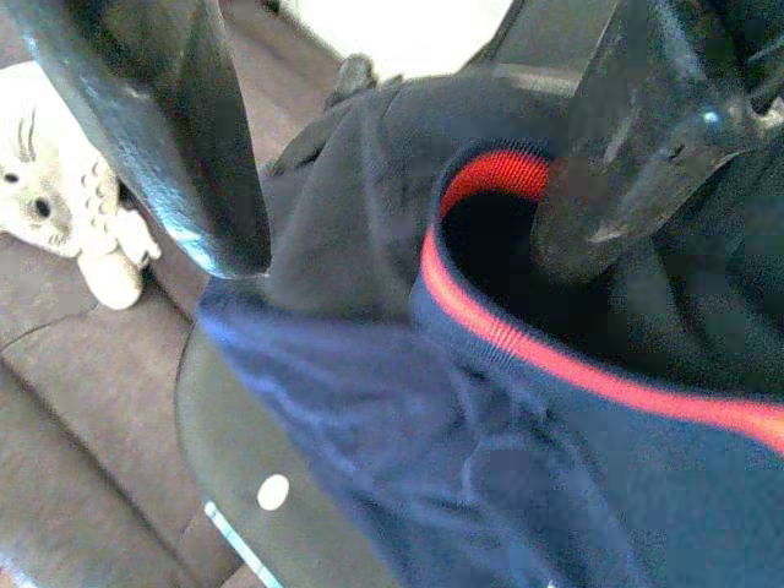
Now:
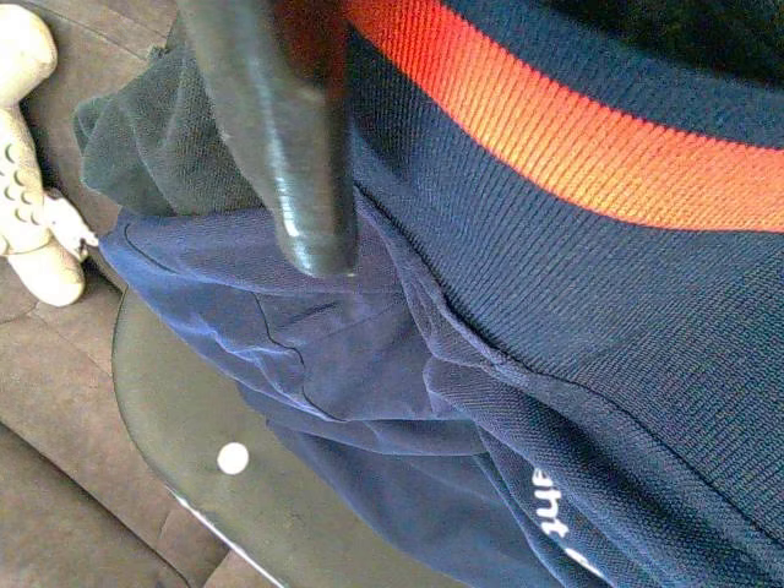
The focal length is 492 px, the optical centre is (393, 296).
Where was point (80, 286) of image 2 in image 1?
[137, 291]
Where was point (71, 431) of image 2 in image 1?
[113, 427]
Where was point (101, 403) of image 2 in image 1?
[142, 403]
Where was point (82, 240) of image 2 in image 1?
[146, 252]
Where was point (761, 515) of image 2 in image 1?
out of view
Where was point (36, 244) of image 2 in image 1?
[103, 250]
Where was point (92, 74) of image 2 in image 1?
hidden
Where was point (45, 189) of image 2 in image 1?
[121, 201]
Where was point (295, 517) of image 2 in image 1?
[325, 553]
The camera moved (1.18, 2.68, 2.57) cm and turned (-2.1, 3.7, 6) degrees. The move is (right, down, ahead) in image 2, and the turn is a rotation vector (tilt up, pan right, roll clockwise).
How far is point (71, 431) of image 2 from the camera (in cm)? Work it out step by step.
Match in image 1: (113, 427)
Lens distortion: small
With the camera's turn undone = (113, 427) rotated by (2.1, -3.7, -6) degrees = (88, 444)
Parallax in x = 88 - 71 = 17 px
Pixels from centre = 88 - 393 = -305 px
Depth = (focal length × move right - pixels from centre × move ahead) / parallax = (492 × 1.18 - (-305) × 2.57) / 17 = (580.56 - (-783.85)) / 17 = 1364.41 / 17 = 80.3 cm
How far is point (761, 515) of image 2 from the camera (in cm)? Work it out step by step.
Match in image 1: out of view, so can't triangulate
Depth by eye ≈ 8.3 cm
